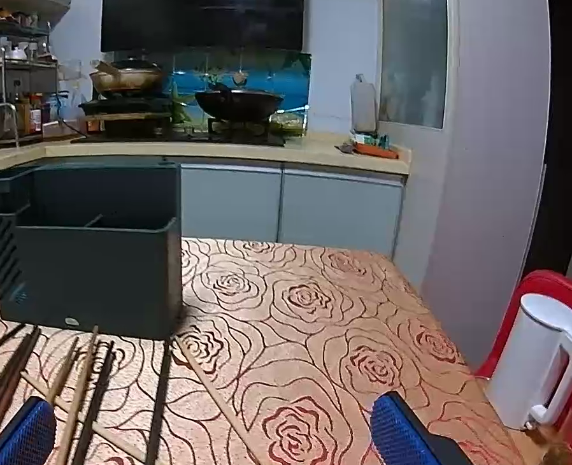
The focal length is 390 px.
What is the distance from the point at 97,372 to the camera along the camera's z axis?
0.976 feet

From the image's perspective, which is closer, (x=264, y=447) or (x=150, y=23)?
(x=264, y=447)

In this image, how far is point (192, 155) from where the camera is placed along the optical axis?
3.826 feet

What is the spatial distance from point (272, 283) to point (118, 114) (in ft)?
3.360

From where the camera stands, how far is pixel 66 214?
357mm

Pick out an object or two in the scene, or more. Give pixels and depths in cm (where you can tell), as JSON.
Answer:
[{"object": "dark utensil holder", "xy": [82, 256], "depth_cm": 32.7}, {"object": "chopsticks", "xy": [63, 447]}, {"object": "rose-patterned tablecloth", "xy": [344, 383], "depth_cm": 32.9}]

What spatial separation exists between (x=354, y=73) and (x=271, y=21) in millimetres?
415

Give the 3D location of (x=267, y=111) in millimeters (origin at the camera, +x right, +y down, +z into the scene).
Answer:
(-55, -435, 1371)

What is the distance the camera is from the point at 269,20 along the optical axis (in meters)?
1.435

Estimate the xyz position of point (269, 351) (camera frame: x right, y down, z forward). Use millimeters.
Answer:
(-15, 113, 364)

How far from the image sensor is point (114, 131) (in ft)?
4.361

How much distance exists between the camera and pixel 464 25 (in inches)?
31.43

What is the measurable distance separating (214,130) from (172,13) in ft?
1.868

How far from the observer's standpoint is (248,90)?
4.190 feet

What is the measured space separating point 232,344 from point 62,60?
179.6cm

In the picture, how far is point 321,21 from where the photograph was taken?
1.537 meters

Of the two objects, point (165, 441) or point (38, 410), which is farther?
point (165, 441)

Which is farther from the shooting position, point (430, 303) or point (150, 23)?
point (150, 23)
